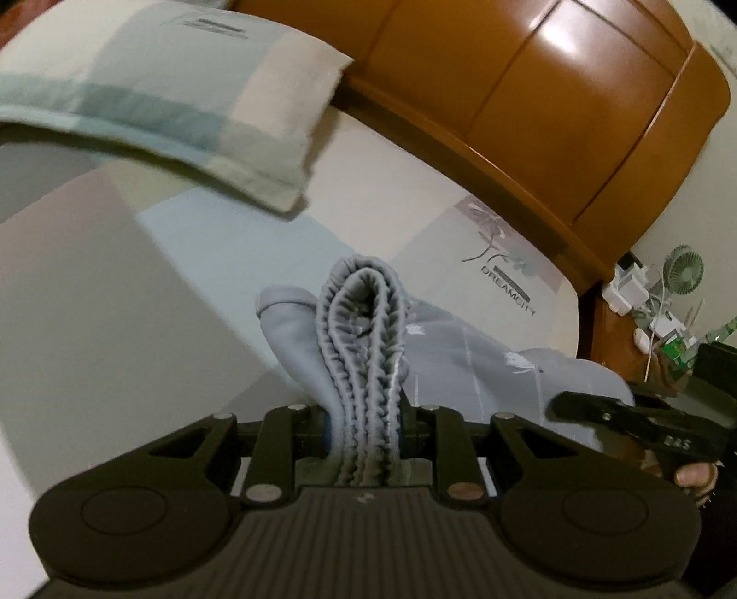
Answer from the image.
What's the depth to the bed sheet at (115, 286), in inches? About 10.3 in
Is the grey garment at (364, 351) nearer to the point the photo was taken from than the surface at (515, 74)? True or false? True
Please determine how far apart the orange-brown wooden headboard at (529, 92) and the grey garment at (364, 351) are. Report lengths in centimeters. About 59.1 cm
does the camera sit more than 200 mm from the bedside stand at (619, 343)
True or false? True
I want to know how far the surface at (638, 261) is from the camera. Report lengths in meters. About 0.548 m
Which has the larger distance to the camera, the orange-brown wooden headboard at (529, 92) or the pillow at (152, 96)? The orange-brown wooden headboard
